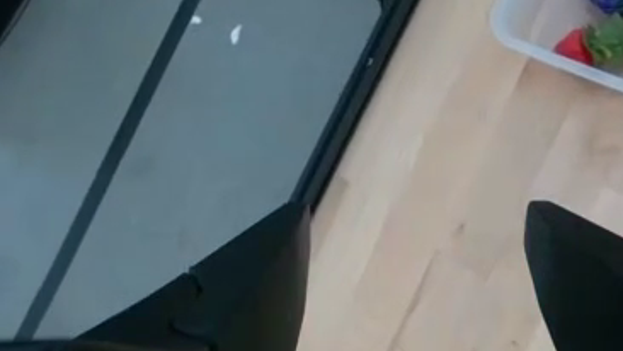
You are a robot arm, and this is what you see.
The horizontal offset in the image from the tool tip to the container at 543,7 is 131 millimetres to the right.
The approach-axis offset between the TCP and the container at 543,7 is 371 millimetres.
